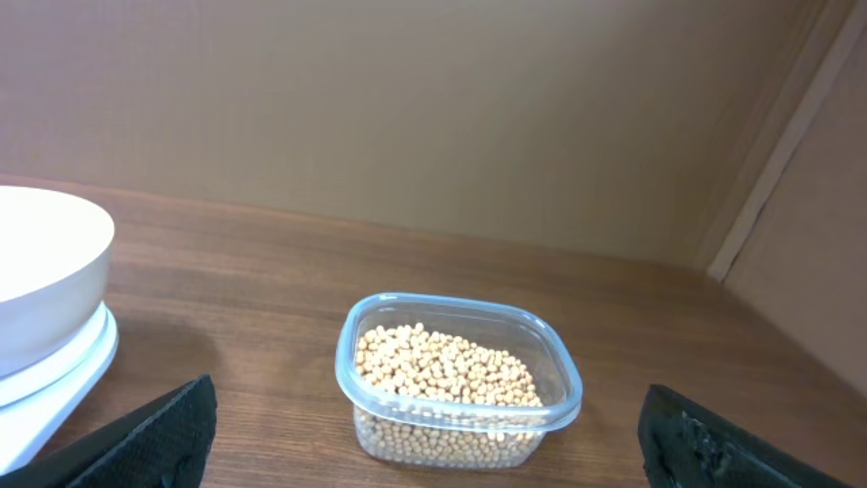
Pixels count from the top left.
Left of the end effector or right of it, where's the white bowl at (56, 225)?
Answer:
left
After going 40 cm forward, am I still short of the white bowl at (56, 225)? (Y/N)
Answer:
N
